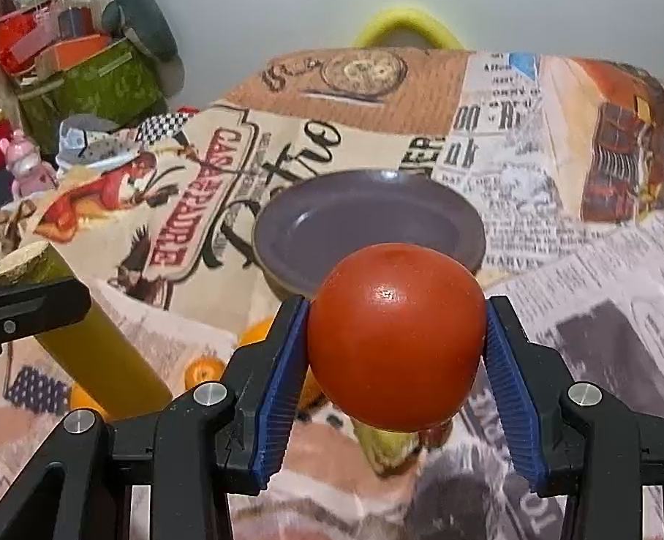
Which lies at a shorter distance from the camera: the red tomato near (397,336) or the stalk near (103,355)?
the red tomato

Judging by depth only, is point (469,421) nearer to the viewer than point (473,127)?
yep

Which of point (471,502) and point (89,423) is the camera farther from?
point (471,502)

Estimate the distance between the camera and point (180,120). Give it in mm.
around 963 mm

How far away from the viewer does point (553,259) sit in mm?
around 333 mm

What distance is point (149,448) from the camera at in mm?
around 76 mm

The red tomato near (397,336) is how far from the stalk near (103,355) in mm?
around 140 mm

